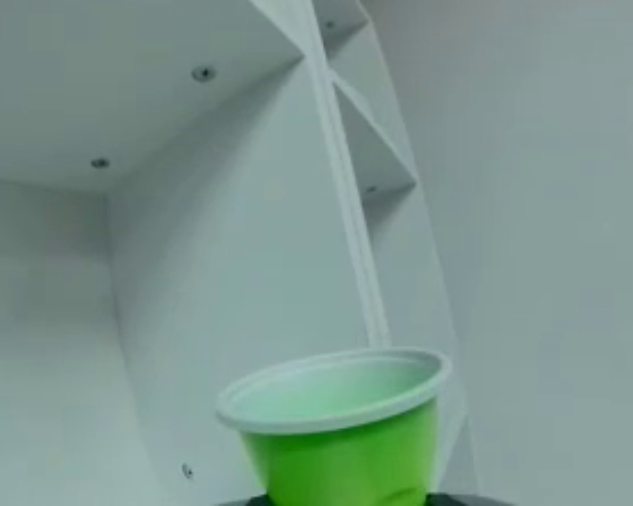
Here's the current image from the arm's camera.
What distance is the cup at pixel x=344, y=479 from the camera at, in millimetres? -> That's 71 mm.
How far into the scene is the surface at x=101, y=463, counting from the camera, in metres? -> Somewhere near 0.235 m.
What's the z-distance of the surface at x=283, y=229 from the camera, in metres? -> Roughly 0.225 m from the viewpoint.
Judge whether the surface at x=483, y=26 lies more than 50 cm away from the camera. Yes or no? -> Yes
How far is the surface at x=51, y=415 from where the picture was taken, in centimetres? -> It's 21.9 cm away.
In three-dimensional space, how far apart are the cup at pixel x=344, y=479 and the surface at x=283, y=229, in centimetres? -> Approximately 17.1 cm.
